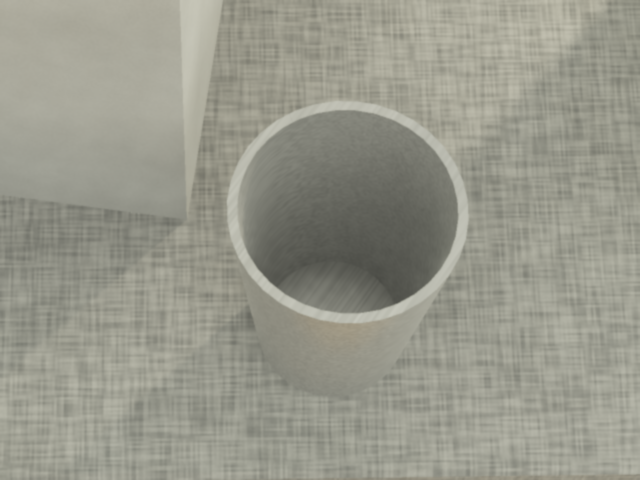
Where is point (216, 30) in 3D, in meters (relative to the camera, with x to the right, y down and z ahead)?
(-0.037, -0.075, 0.768)

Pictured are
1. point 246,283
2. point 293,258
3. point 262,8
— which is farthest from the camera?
point 262,8

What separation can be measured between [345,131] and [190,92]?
2.17 inches

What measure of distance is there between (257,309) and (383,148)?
0.063m

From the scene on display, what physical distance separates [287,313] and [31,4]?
11.7 cm

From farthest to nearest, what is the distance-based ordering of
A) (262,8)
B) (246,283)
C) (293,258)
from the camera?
1. (262,8)
2. (293,258)
3. (246,283)

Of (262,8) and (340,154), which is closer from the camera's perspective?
(340,154)

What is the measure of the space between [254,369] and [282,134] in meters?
0.106

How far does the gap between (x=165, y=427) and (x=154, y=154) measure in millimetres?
92

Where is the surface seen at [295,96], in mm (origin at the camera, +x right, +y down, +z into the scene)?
(-9, -51, 767)

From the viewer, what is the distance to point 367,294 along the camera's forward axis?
2.413 ft

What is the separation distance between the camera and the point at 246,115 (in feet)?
2.505

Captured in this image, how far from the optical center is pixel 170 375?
2.380 ft

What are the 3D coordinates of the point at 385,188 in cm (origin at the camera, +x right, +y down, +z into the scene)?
(2.1, -1.6, 68.8)

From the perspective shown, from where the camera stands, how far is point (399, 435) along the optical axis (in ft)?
2.365

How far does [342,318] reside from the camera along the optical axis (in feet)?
2.062

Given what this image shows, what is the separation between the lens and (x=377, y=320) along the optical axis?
0.629 m

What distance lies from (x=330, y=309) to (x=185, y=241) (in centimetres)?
5.6

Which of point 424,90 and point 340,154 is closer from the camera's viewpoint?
point 340,154

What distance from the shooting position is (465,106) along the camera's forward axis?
769 millimetres

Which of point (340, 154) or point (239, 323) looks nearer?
point (340, 154)

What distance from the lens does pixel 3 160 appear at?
720 mm

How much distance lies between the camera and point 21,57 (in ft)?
2.125
